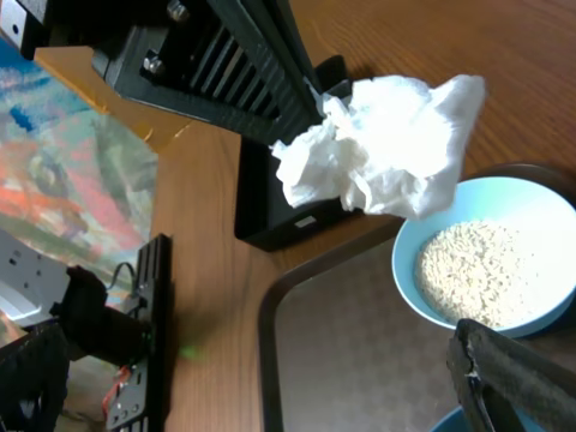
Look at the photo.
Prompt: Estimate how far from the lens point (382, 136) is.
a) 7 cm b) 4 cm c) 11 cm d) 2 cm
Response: c

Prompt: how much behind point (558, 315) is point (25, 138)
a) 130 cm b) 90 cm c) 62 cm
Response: c

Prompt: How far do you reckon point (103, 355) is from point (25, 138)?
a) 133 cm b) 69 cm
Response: b

